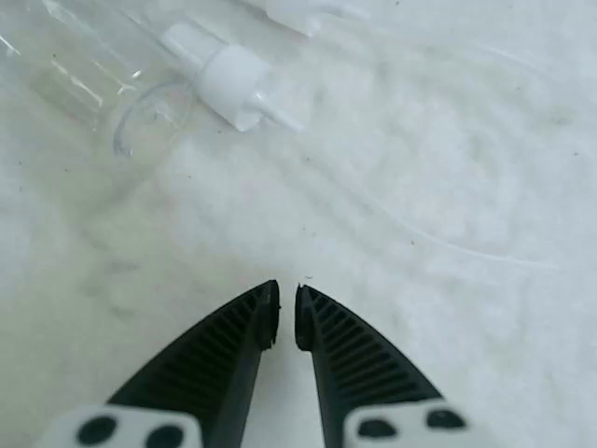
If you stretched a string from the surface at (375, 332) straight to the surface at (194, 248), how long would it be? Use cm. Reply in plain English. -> The segment joining the surface at (375, 332) and the surface at (194, 248) has a length of 7 cm.
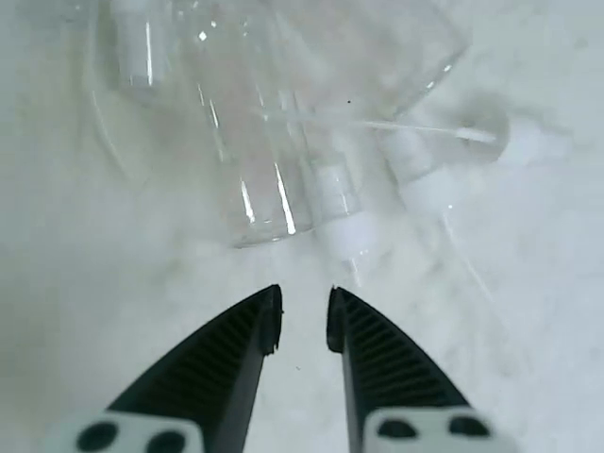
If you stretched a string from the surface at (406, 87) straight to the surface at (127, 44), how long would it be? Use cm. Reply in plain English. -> The segment joining the surface at (406, 87) and the surface at (127, 44) has a length of 12 cm.
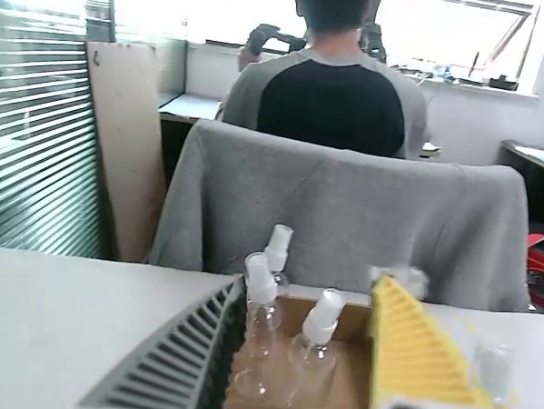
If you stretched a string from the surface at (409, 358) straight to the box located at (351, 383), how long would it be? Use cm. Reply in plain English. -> The segment joining the surface at (409, 358) and the box located at (351, 383) has a length of 36 cm.
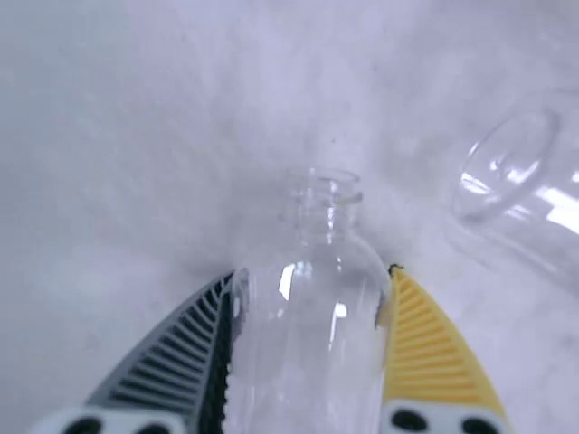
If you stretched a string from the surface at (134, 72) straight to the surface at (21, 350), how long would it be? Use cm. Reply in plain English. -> The segment joining the surface at (134, 72) and the surface at (21, 350) has a length of 10 cm.
